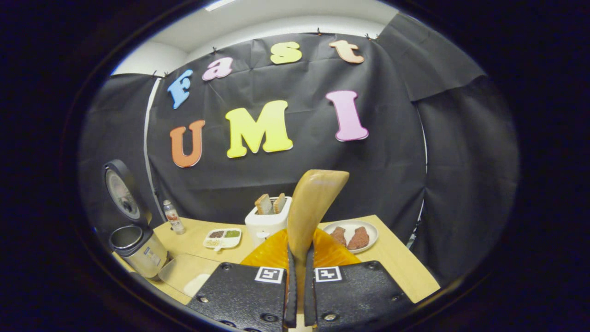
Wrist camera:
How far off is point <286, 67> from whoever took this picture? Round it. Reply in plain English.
Point <286, 67> sits 70 centimeters from the camera.
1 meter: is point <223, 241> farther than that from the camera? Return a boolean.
False
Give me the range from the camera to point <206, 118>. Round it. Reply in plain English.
The camera is separated from point <206, 118> by 72 centimeters.
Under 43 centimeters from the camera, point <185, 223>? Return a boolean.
False
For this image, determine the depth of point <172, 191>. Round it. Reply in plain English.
Looking through the camera, point <172, 191> is about 71 centimeters away.
